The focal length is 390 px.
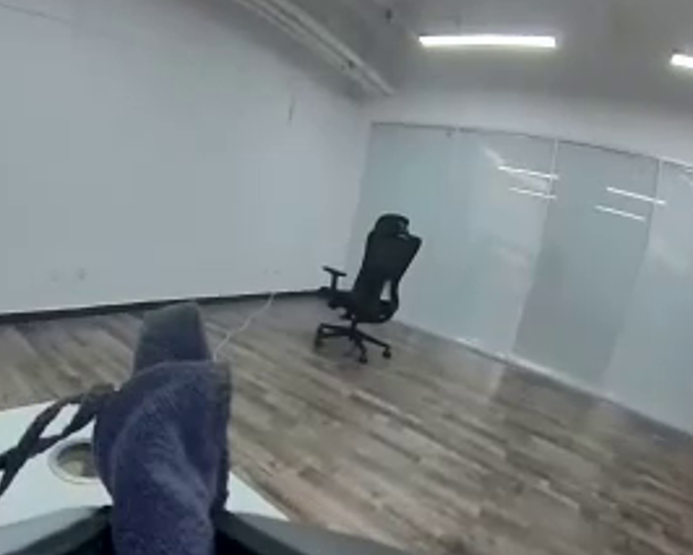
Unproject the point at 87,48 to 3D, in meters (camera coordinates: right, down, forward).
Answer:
(-1.422, -1.494, 1.914)

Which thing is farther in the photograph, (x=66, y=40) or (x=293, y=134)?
(x=293, y=134)

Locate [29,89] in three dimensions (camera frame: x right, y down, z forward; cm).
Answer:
(-166.3, -117.4, 166.9)

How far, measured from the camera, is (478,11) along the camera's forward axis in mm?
3706

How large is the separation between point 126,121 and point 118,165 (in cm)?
30.7

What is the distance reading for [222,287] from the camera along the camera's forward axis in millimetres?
3460

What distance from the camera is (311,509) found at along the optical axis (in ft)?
4.209

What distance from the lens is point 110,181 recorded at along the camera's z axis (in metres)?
2.277

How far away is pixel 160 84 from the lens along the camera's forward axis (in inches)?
95.48

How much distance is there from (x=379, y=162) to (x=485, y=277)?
5.351 ft

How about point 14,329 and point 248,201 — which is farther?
point 248,201

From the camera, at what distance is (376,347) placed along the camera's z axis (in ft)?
10.908

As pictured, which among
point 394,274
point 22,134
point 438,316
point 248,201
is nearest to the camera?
point 22,134

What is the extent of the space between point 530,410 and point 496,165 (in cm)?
228.9

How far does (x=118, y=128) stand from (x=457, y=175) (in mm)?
3211

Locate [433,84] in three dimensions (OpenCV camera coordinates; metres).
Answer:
(1.002, -1.974, 4.267)

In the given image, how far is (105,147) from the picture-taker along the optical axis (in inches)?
86.06

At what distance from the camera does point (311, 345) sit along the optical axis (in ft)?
9.779

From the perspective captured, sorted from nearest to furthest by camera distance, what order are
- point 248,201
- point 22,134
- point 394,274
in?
point 22,134 → point 394,274 → point 248,201

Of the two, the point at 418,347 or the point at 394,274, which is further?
the point at 418,347

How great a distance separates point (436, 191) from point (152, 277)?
9.676 feet

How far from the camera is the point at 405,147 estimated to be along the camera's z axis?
444.6cm

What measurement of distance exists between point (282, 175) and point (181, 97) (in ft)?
4.346
